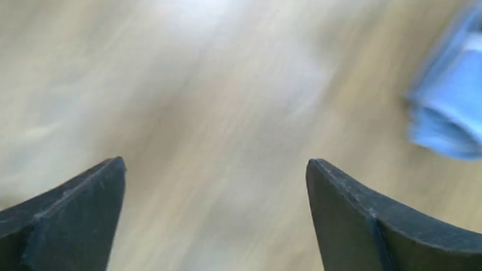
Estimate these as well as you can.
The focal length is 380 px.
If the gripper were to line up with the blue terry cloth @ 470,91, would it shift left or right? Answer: Right
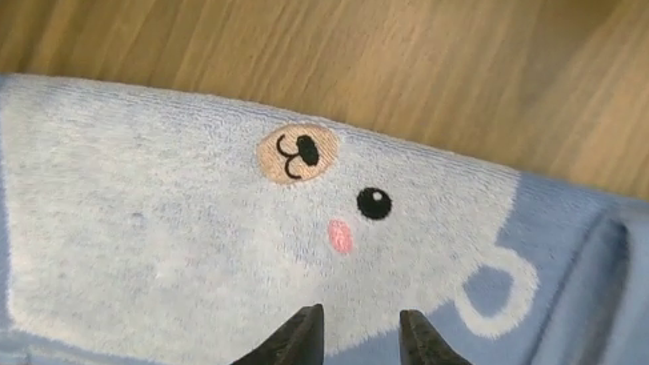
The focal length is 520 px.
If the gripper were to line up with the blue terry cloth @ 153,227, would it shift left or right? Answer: Left
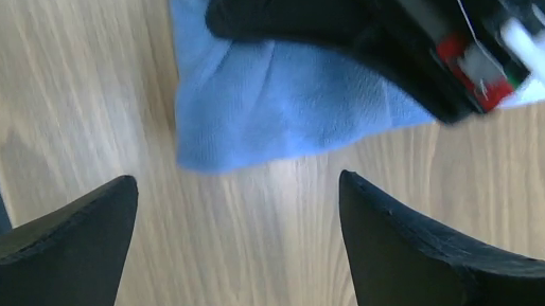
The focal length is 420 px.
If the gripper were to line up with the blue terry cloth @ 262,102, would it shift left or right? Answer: Right
